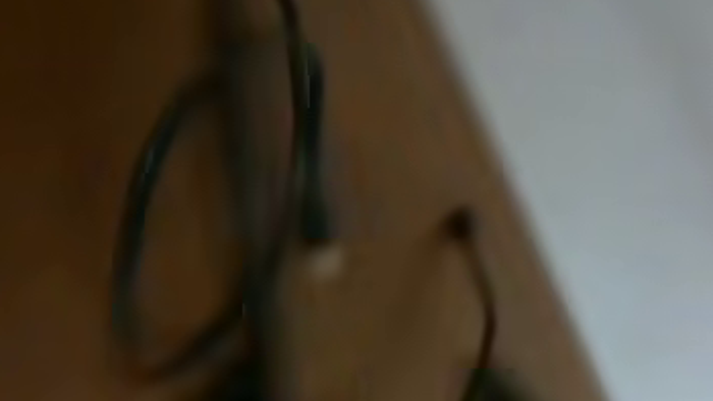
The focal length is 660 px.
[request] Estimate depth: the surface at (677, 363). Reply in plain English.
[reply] I'd estimate 16.8 inches.
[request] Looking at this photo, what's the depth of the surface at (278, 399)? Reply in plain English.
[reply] The depth is 10.0 inches.
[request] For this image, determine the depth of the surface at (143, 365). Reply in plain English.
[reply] 8.6 inches or so.
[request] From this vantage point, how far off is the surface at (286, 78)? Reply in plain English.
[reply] It's about 12.7 inches away.
